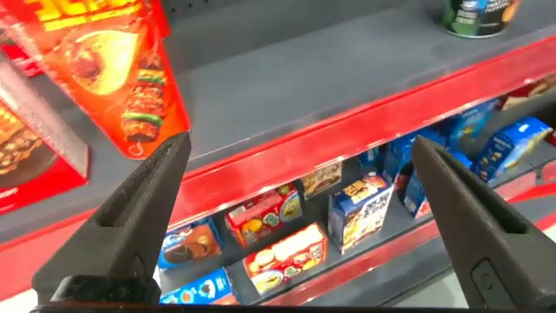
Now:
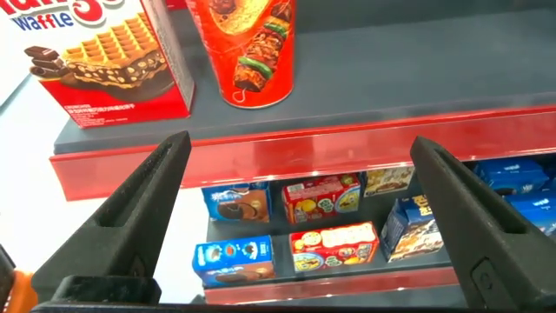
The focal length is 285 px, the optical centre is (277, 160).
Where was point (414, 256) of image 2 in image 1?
[362, 240]
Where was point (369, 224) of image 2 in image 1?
[314, 225]
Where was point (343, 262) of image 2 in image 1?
[301, 268]
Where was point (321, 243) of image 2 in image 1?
[274, 259]
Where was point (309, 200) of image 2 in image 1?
[254, 219]
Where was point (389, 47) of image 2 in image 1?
[274, 66]
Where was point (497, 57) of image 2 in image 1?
[364, 57]
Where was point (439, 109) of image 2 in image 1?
[326, 115]
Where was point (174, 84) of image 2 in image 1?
[57, 156]
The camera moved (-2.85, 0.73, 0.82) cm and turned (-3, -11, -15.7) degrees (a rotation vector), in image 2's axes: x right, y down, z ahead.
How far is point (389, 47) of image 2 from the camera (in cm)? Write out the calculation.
Same point in image 1: (274, 66)
Lens distortion: small
With the camera's turn undone = (274, 66) rotated by (3, 11, 15.7) degrees = (358, 57)
Disparity in x = 358 - 389 = -31 px
Pixels from centre = 358 - 277 = 81 px
Depth = (focal length * move right - pixels from centre * move ahead) / disparity = (285 * (-2.85) - 81 * 0.82) / (-31) = (-812.25 - 66.42) / (-31) = -878.67 / (-31) = 28.3 cm
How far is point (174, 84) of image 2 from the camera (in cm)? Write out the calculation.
Same point in image 1: (57, 156)
Lens distortion: small
With the camera's turn undone = (57, 156) rotated by (3, 11, 15.7) degrees = (142, 96)
Disparity in x = 142 - 174 = -32 px
Pixels from centre = 142 - 277 = -135 px
Depth = (focal length * move right - pixels from centre * move ahead) / disparity = (285 * (-2.85) - (-135) * 0.82) / (-32) = (-812.25 - (-110.7)) / (-32) = -701.55 / (-32) = 21.9 cm
